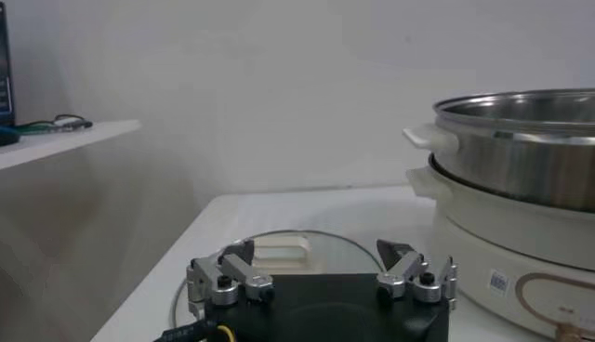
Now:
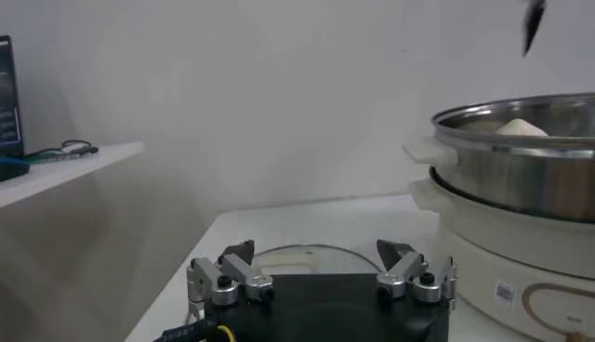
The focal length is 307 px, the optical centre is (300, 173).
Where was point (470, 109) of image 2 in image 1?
[473, 99]
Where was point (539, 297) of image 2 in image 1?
[533, 287]
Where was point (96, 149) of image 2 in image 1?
[90, 123]
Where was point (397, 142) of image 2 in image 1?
[397, 133]
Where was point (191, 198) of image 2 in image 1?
[185, 180]
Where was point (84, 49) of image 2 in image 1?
[81, 22]
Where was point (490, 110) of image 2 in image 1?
[493, 101]
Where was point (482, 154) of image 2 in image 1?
[484, 141]
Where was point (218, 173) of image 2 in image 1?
[215, 156]
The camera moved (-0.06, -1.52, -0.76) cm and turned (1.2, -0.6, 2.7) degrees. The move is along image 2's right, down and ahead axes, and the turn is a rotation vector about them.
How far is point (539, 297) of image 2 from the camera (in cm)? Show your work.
Match in image 1: (533, 287)
Lens distortion: small
Corrected for the turn = (533, 287) rotated by (-1.2, 0.6, -2.7) degrees = (545, 284)
Shift in y = 284 - 297 = -13 px
Pixels from centre = 284 - 173 = 111 px
Depth = (focal length * move down - pixels from centre * move ahead) / shift = (307 * (-1.52) - 111 * (-0.76)) / (-13) = (-466.64 - (-84.36)) / (-13) = -382.28 / (-13) = 29.4 cm
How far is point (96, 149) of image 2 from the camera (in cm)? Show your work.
Match in image 1: (90, 123)
Lens distortion: small
Corrected for the turn = (90, 123) rotated by (-1.2, 0.6, -2.7) degrees = (93, 140)
Shift in y = 140 - 149 = -9 px, too small to triangulate
Depth ~ 58.8 cm
